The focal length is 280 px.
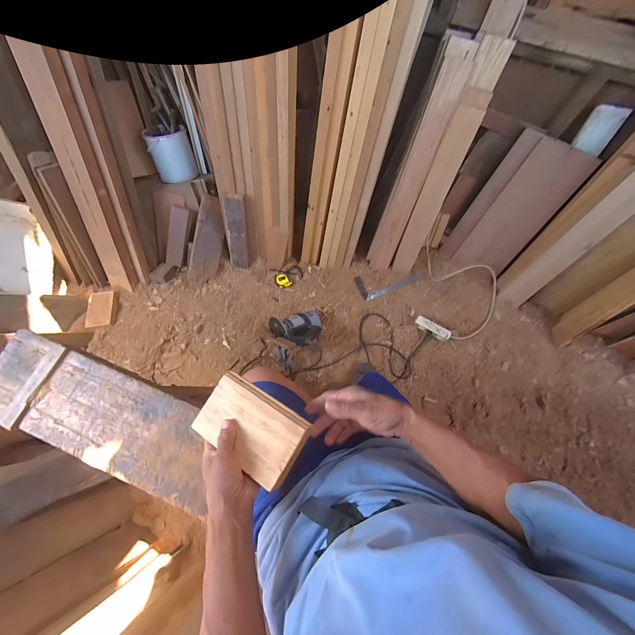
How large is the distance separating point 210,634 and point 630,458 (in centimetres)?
170.4

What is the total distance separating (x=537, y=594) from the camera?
0.205 m

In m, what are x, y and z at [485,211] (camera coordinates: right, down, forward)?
(0.755, -0.478, 1.268)

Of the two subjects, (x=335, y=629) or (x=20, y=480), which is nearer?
(x=335, y=629)

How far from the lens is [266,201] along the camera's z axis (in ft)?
3.794

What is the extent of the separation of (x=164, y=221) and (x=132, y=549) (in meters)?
1.208

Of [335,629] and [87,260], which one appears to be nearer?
[335,629]

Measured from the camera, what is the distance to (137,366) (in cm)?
119.1

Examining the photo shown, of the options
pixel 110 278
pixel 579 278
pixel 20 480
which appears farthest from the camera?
pixel 110 278

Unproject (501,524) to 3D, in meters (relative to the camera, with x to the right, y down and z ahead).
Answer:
(0.236, 0.265, 0.362)

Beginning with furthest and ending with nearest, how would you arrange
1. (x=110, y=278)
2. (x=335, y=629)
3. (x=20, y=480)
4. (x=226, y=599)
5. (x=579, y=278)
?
(x=110, y=278) > (x=579, y=278) > (x=20, y=480) > (x=226, y=599) > (x=335, y=629)

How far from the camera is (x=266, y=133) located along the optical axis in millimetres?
945

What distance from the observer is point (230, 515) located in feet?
1.208

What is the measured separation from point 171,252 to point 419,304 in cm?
120.5

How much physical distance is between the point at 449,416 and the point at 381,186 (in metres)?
1.080

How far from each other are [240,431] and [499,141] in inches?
53.58

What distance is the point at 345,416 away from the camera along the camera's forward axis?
1.358 ft

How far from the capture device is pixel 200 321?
1288mm

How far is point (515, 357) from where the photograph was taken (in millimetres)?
1309

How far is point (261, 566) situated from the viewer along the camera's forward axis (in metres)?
0.446

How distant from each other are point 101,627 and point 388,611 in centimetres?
81.0

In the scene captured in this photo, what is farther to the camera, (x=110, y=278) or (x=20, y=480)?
(x=110, y=278)

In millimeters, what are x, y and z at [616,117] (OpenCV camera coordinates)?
(967, -647, 912)
